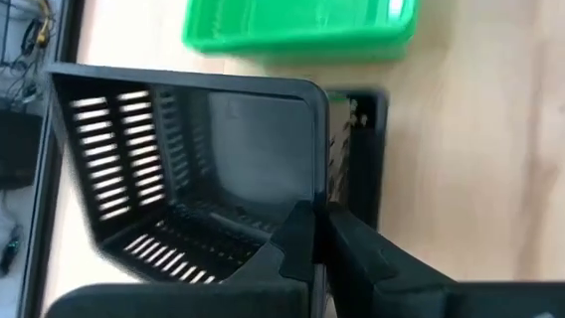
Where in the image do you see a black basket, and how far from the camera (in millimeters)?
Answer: <363, 158>, 214 mm
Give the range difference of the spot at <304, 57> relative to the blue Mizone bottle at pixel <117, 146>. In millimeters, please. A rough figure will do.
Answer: I can't answer that: there isn't a blue Mizone bottle in the photo.
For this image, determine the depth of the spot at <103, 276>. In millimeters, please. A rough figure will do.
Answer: 368 mm
